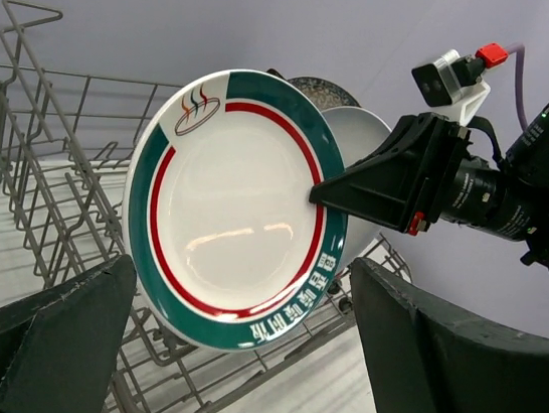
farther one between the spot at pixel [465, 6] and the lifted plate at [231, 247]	The spot at pixel [465, 6].
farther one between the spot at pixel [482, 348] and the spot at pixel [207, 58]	The spot at pixel [207, 58].
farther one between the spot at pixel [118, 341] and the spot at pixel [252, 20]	The spot at pixel [252, 20].
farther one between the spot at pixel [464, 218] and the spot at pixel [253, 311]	The spot at pixel [464, 218].
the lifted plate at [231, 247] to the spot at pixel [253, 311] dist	5 cm.
